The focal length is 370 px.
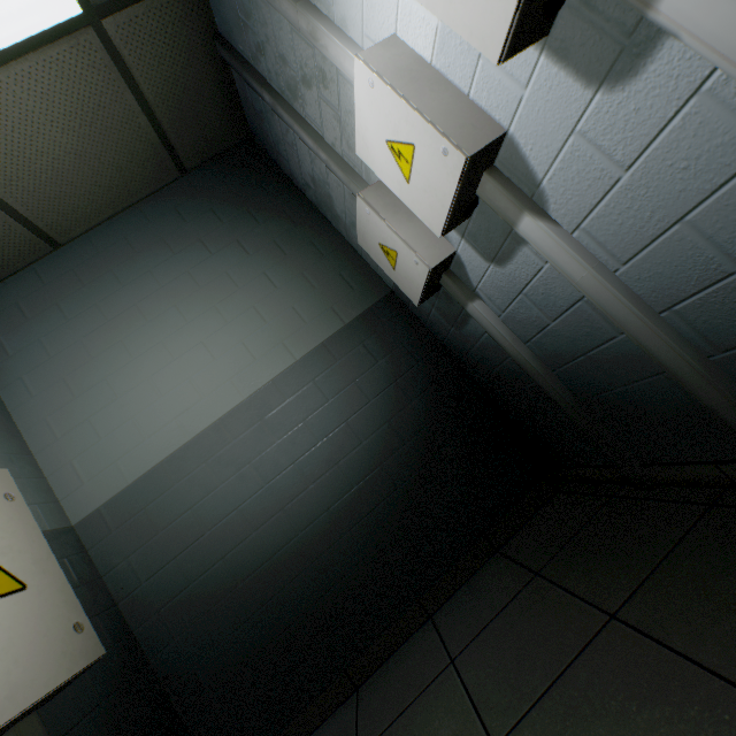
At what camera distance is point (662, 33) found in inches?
27.0

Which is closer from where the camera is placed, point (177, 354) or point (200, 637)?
point (200, 637)

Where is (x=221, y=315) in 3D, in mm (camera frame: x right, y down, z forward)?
(-974, -347, 2443)

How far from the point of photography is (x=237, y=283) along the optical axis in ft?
8.24

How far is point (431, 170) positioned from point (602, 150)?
0.47 metres

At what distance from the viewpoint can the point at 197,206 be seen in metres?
2.68

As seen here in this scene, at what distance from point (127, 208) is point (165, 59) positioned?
1007mm

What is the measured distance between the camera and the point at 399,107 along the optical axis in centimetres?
112

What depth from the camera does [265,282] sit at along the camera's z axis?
252cm

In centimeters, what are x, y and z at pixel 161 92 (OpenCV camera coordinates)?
(-125, -166, 222)

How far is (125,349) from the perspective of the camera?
7.77 feet

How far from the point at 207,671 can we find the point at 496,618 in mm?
1499

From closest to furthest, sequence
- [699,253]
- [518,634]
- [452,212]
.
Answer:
1. [699,253]
2. [452,212]
3. [518,634]

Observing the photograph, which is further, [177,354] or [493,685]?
[177,354]

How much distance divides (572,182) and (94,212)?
2.91 meters

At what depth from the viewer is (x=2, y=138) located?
192 centimetres

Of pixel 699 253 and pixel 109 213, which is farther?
pixel 109 213

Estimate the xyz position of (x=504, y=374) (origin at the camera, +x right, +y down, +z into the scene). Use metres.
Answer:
(0.74, 0.03, 2.00)

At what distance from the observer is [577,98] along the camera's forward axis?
0.87 meters

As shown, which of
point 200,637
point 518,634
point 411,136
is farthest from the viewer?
point 200,637

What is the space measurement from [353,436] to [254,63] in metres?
2.20

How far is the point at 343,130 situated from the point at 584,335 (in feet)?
4.69

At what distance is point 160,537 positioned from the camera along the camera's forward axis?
2.06 m
